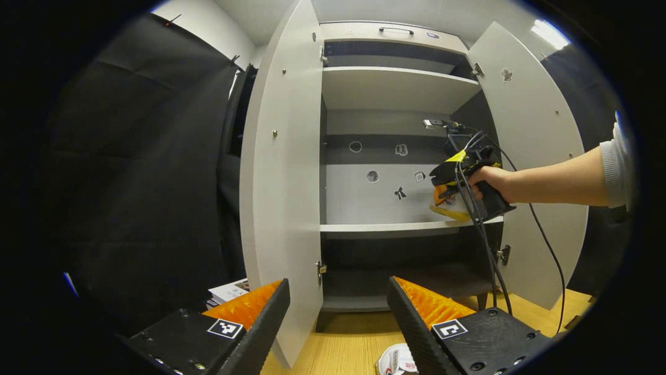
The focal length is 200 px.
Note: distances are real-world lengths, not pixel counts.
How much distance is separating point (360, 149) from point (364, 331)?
0.626 m

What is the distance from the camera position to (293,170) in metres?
0.253

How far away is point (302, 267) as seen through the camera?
10.40 inches

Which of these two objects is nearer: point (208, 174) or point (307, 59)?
point (307, 59)

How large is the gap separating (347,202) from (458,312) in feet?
1.916

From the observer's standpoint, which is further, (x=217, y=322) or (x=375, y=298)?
(x=375, y=298)

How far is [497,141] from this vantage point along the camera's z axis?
0.356 metres

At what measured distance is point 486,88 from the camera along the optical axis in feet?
1.127

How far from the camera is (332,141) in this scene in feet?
2.187

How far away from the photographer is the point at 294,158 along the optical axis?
0.846ft

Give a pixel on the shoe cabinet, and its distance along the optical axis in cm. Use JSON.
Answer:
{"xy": [394, 88], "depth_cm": 49.8}

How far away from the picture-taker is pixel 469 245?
1.606ft

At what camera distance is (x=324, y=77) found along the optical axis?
46.3 cm

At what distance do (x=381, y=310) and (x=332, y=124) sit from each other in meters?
0.647

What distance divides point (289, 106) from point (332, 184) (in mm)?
448

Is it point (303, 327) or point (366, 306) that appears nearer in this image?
point (303, 327)

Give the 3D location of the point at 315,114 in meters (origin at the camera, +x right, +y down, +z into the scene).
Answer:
(-0.037, -0.164, 0.369)

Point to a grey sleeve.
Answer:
(616,164)

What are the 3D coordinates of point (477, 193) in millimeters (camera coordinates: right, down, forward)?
(255, 8, 284)
